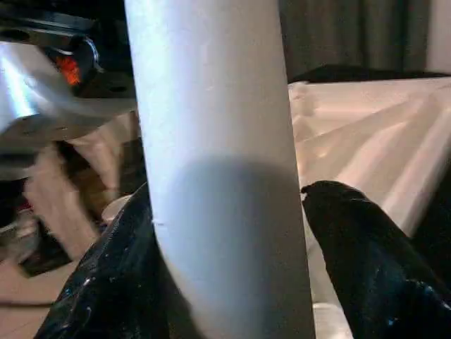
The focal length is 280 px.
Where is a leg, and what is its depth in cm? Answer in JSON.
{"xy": [218, 142], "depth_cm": 6.8}
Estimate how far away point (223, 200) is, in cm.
6.9
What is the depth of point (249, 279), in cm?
7.0
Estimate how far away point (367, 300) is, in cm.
6.9
